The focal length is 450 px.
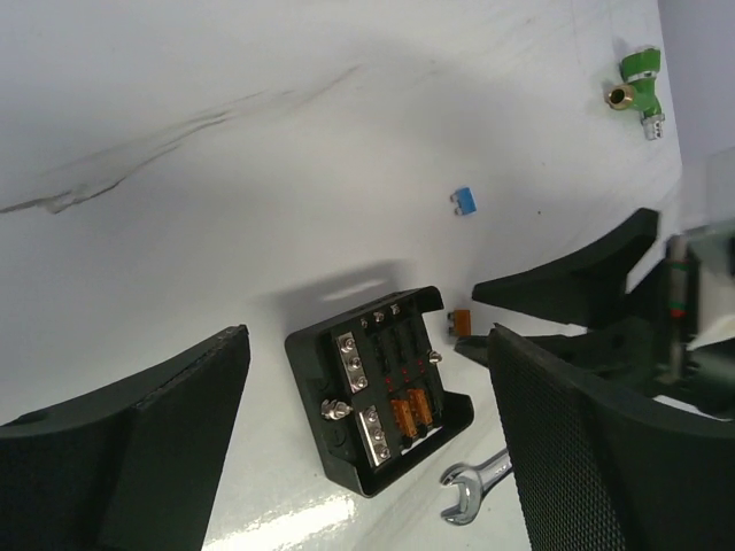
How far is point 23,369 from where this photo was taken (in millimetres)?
170

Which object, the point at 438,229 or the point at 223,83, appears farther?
the point at 438,229

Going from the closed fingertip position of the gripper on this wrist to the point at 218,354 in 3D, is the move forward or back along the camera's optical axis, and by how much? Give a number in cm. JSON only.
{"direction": "back", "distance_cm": 2.7}

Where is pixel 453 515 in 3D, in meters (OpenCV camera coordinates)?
(0.054, 0.152, 0.284)

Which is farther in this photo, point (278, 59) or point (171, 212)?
point (278, 59)

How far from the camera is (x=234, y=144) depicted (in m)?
0.232

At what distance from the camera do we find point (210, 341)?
12.7 centimetres

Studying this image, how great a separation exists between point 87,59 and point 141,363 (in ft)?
0.446

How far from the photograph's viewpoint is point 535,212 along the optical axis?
0.386 m

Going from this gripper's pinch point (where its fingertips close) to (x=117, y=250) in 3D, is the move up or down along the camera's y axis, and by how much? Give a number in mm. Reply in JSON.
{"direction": "up", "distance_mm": 29}

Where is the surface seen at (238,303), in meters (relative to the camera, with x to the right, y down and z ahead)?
(-0.064, 0.013, 0.223)

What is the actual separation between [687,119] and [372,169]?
60.9 centimetres

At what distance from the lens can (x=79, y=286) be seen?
0.605ft

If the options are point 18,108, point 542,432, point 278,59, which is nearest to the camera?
point 542,432

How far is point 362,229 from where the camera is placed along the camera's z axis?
27.4 cm

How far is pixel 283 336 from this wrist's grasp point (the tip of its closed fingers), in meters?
0.094

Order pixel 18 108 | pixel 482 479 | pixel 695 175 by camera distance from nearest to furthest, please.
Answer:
pixel 18 108, pixel 482 479, pixel 695 175

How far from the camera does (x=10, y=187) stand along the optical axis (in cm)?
17.5

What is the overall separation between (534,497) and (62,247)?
0.193 metres

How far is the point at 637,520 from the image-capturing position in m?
0.067

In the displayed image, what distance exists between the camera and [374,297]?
27.3 centimetres

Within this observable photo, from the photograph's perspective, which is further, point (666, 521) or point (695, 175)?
point (695, 175)

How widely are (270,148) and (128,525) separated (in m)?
0.200

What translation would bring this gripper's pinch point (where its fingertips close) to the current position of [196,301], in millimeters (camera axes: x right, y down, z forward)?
(-74, -7, 62)

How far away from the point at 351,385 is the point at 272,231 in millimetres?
90

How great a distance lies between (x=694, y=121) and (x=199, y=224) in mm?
725

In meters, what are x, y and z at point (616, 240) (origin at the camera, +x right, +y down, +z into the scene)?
(0.135, -0.020, 0.243)
